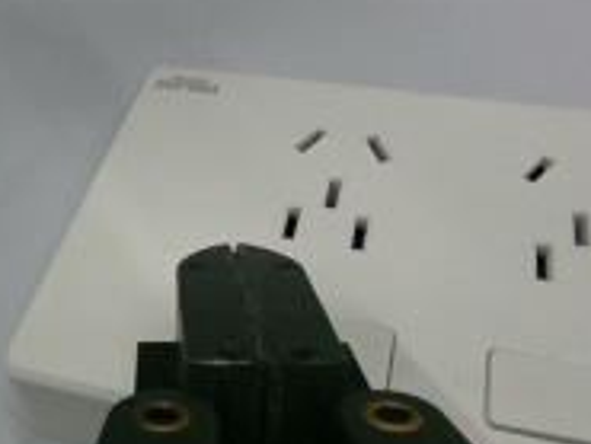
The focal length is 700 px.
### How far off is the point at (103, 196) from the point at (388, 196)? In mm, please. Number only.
56

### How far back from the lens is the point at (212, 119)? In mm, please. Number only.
152

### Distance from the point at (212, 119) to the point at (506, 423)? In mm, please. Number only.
84

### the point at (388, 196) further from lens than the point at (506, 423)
Yep

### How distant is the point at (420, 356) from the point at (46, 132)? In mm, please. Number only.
120

